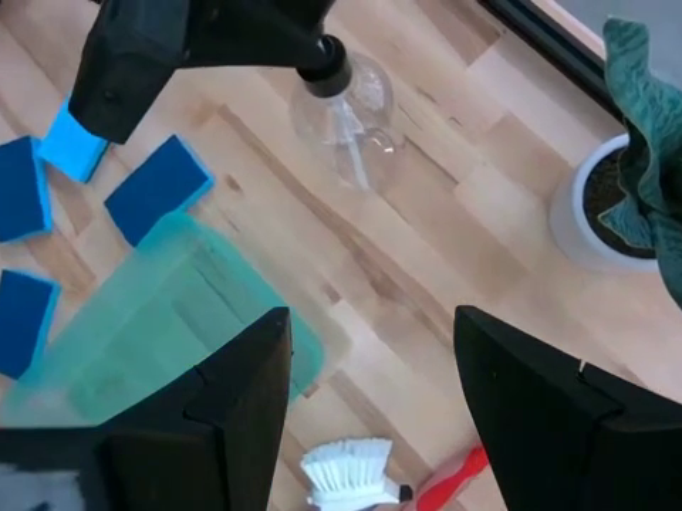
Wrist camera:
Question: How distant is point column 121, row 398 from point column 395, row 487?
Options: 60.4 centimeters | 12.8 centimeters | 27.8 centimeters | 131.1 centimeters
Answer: 27.8 centimeters

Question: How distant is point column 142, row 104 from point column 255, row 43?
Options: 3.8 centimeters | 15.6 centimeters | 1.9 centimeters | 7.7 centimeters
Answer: 7.7 centimeters

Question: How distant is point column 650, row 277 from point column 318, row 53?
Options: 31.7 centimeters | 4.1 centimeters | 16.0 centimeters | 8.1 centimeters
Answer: 31.7 centimeters

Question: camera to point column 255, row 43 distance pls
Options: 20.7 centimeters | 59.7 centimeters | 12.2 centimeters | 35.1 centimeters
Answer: 20.7 centimeters

